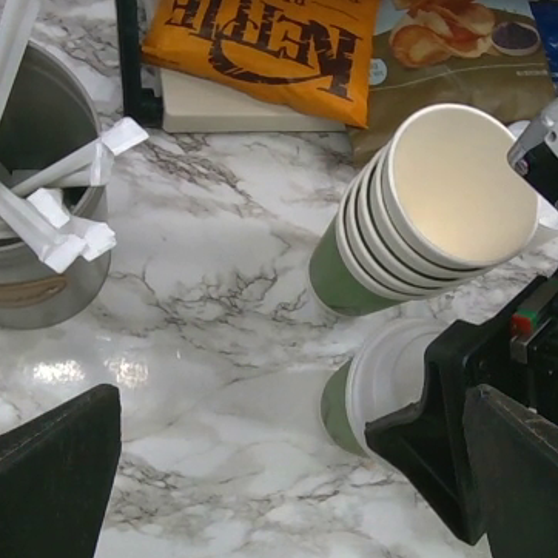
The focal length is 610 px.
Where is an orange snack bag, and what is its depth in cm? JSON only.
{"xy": [272, 23], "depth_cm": 41.7}
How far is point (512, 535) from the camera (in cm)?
11.6
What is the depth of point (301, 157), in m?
0.478
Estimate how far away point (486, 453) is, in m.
0.134
